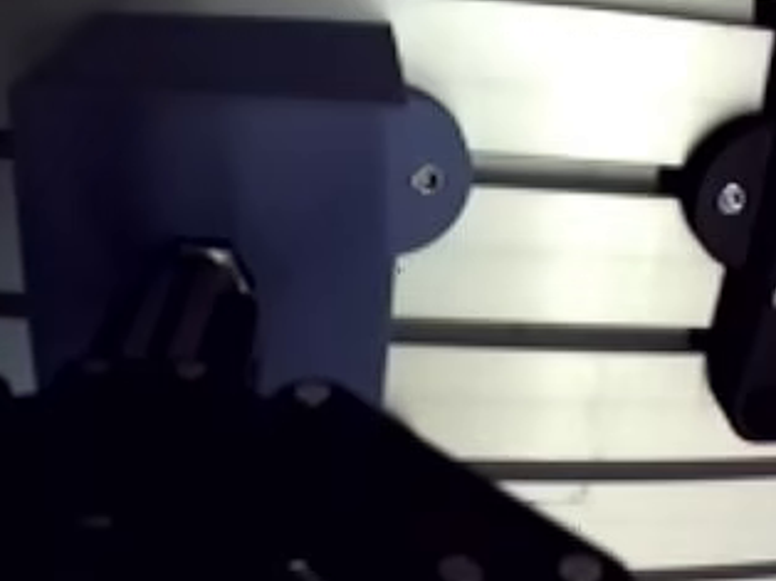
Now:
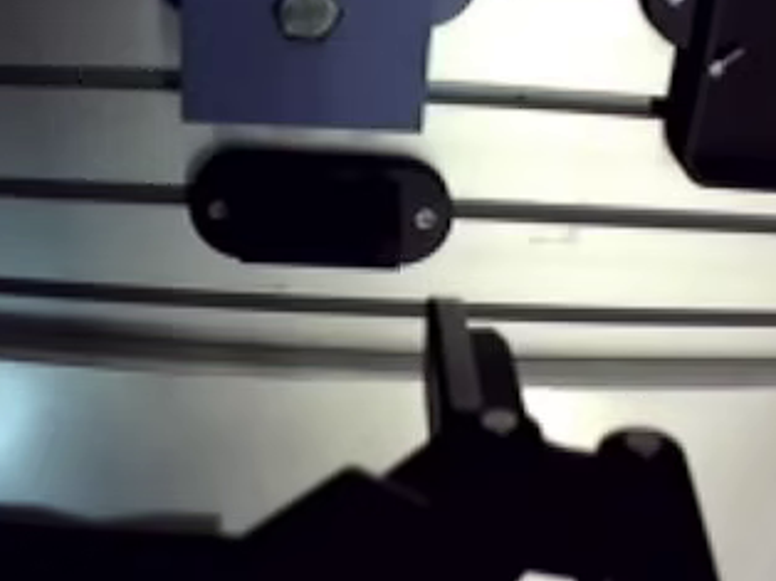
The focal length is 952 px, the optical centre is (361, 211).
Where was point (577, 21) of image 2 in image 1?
[596, 234]
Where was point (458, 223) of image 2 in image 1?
hidden
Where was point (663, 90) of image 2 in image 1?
[706, 320]
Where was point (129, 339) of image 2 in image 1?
out of view
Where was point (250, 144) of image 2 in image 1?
hidden
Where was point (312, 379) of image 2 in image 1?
out of view
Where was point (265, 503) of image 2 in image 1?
out of view
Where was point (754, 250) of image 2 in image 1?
out of view
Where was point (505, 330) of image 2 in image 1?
out of view
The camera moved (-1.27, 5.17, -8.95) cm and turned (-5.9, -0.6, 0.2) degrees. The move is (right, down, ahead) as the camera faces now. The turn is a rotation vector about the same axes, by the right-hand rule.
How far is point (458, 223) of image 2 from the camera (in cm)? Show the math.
Same point in image 1: hidden, so can't triangulate
Depth by eye: about 38.8 cm
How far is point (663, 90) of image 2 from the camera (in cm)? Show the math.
Same point in image 1: (706, 320)
Lens distortion: too large to triangulate
Depth by eye: about 35.8 cm
